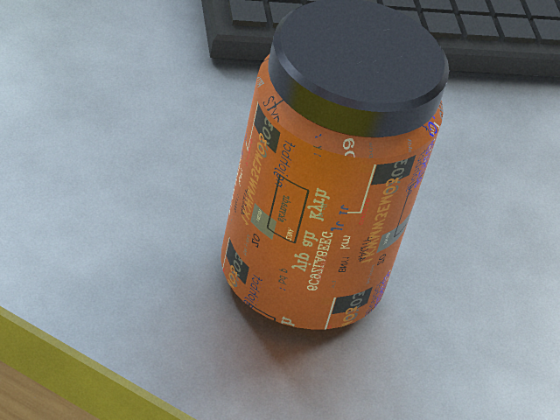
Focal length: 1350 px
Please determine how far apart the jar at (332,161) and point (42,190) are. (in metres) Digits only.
0.148
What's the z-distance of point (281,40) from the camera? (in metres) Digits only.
0.452
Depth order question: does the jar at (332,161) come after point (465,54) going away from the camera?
no
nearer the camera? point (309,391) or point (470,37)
point (309,391)
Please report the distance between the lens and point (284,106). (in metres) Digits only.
0.453
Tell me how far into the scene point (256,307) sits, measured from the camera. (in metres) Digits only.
0.507
